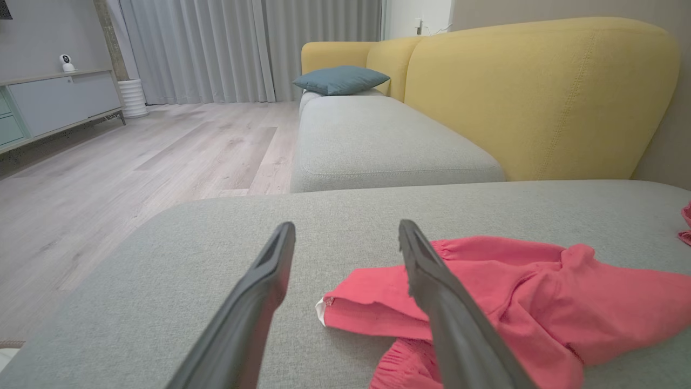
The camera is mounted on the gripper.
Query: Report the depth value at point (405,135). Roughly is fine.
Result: Around 0.8 m.
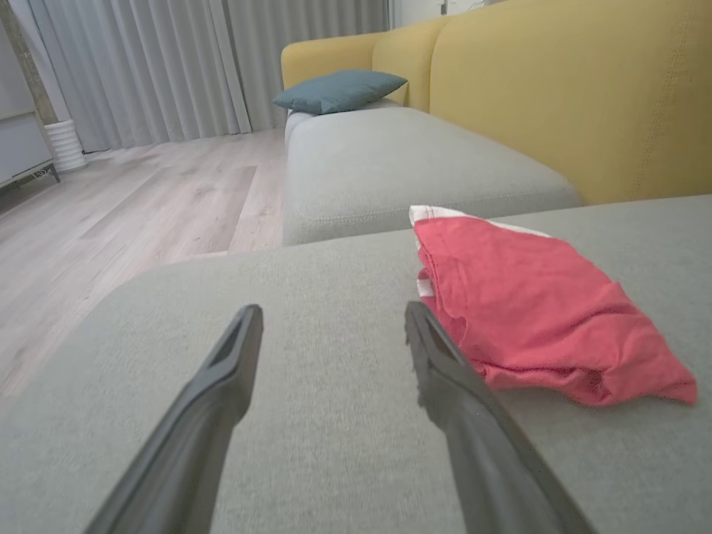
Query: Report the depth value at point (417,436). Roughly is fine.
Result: Around 0.2 m.
